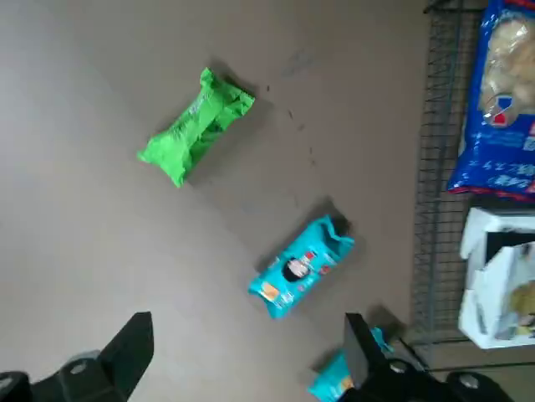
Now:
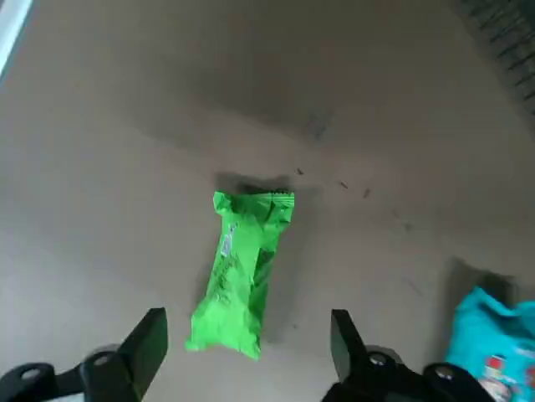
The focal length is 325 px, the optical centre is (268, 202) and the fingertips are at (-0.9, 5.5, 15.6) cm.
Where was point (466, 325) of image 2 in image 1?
[308, 231]
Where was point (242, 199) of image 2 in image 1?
[220, 83]
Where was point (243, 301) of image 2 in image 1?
[188, 144]
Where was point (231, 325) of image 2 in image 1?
[173, 156]
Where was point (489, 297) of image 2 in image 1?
[330, 224]
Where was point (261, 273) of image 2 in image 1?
[208, 136]
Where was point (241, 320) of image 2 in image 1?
[180, 155]
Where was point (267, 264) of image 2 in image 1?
[215, 134]
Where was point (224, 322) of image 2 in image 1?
[169, 151]
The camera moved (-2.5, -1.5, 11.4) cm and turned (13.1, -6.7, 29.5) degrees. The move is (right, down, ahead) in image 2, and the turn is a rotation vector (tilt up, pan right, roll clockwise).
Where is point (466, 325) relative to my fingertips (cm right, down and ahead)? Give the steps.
Match in image 1: (308, 231)
Lens distortion: small
Without the rotation = (308, 231) rotated by (-13.1, 6.7, -29.5) degrees = (378, 271)
Parallax in x = 378 − 466 = -88 px
Pixels from centre = 378 − 268 = 110 px
Depth = (focal length × move right − pixels from centre × move ahead) ÷ parallax = (325 × (-2.5) − 110 × 11.4) ÷ (-88) = (-812.5 − 1254) ÷ (-88) = -2066.5 ÷ (-88) = 23.5 cm
Right of the camera ≈ 14.5 cm
Down from the camera ≈ 9.0 cm
Offset = (right, down, depth) − fingertips = (14.5, 9.0, 23.5) − (-0.9, 5.5, 15.6) = (15.4, 3.5, 7.9) cm
Between the fingers? no
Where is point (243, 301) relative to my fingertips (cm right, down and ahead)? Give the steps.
Match in image 1: (188, 144)
Lens distortion: small
Without the rotation = (188, 144) rotated by (-13.1, 6.7, -29.5) degrees = (227, 252)
Parallax in y = 252 − 301 = -49 px
Pixels from centre = 252 − 202 = 50 px
Depth = (focal length × move down − pixels from centre × move ahead) ÷ parallax = (325 × (-1.5) − 50 × 11.4) ÷ (-49) = (-487.5 − 570) ÷ (-49) = -1057.5 ÷ (-49) = 21.6 cm
Right of the camera = (x − centre x) × depth ÷ focal length = (243 − 268) × 21.6 ÷ 325 = -1.7 cm
Down from the camera = (y − centre y) × depth ÷ focal length = (301 − 202) × 21.6 ÷ 325 = 6.6 cm
Offset = (right, down, depth) − fingertips = (-1.7, 6.6, 21.6) − (-0.9, 5.5, 15.6) = (-0.8, 1.1, 6.0) cm
Between the fingers? no
